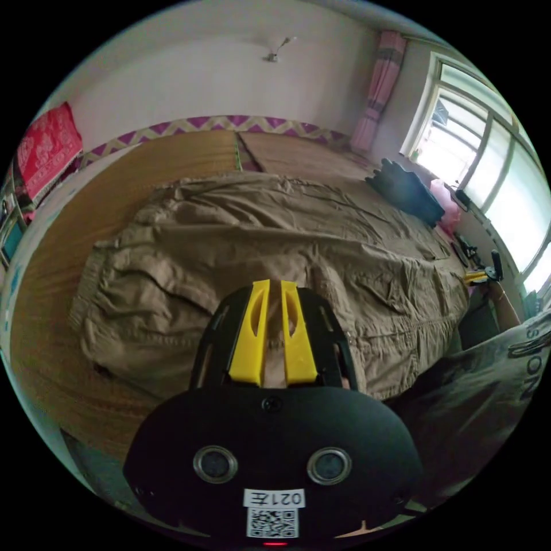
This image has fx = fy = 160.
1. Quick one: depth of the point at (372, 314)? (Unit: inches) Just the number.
10.3
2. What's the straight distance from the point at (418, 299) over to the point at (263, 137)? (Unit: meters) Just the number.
1.546
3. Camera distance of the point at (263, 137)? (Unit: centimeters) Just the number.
106.5
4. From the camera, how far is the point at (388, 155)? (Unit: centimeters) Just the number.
127.0
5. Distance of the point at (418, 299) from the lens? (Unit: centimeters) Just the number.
30.9
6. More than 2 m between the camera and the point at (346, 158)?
no
